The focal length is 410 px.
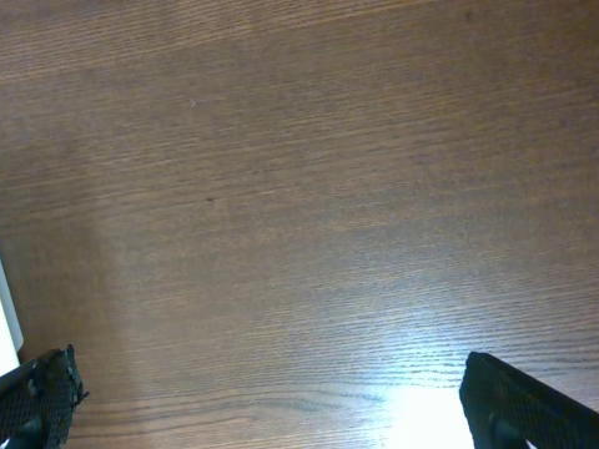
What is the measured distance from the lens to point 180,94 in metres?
0.271

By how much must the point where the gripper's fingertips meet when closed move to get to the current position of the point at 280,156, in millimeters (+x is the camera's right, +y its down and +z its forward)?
(-6, -82, 186)

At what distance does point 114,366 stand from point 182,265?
96 millimetres

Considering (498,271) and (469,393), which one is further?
(498,271)

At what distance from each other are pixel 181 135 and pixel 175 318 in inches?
5.24

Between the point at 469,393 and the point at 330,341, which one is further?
the point at 330,341

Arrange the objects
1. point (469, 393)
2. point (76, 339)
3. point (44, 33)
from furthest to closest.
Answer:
point (76, 339) → point (44, 33) → point (469, 393)

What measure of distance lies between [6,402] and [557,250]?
330 millimetres

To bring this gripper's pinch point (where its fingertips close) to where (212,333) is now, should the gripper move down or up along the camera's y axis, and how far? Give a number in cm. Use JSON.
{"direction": "down", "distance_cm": 4.6}

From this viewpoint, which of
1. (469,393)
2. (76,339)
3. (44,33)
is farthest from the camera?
(76,339)

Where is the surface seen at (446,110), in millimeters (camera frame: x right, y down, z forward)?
(99, -77, 282)

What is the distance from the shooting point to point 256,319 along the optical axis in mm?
296

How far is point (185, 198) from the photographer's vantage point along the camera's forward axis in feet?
0.921

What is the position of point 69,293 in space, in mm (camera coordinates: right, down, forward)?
(-170, 51, 286)

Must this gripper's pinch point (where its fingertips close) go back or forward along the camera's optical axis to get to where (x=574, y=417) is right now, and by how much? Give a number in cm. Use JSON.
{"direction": "back", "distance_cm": 2.8}

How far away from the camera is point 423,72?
278mm

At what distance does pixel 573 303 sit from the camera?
307 mm

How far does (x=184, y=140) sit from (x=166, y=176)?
0.028 metres

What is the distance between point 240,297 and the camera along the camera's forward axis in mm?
293

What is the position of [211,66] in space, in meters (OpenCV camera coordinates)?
(-0.060, -0.107, 0.270)

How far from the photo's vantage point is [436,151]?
0.286m

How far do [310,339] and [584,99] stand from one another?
25.0 centimetres

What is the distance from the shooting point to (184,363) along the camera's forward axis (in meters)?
0.298

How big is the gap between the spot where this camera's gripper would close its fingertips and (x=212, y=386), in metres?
0.232

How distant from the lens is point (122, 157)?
0.274 m

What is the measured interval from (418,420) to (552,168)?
206mm

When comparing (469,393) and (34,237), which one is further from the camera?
(34,237)
